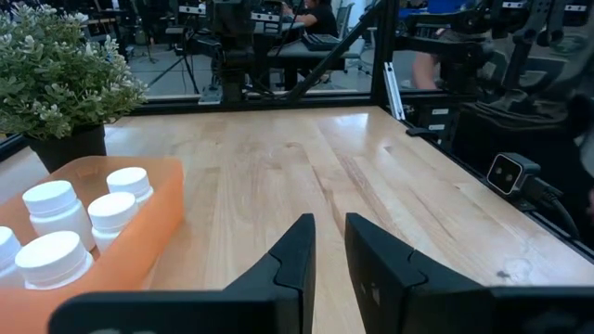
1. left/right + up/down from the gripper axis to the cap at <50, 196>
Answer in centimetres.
It's 23.1 centimetres to the left and 5.6 centimetres down in the gripper's frame.
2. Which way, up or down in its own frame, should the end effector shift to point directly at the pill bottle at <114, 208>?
Go down.
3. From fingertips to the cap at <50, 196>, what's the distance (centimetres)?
Around 27.7 centimetres to the cap at <50, 196>.
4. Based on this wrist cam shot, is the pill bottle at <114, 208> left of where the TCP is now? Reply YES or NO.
YES
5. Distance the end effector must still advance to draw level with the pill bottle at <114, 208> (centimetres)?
12.8 centimetres more.
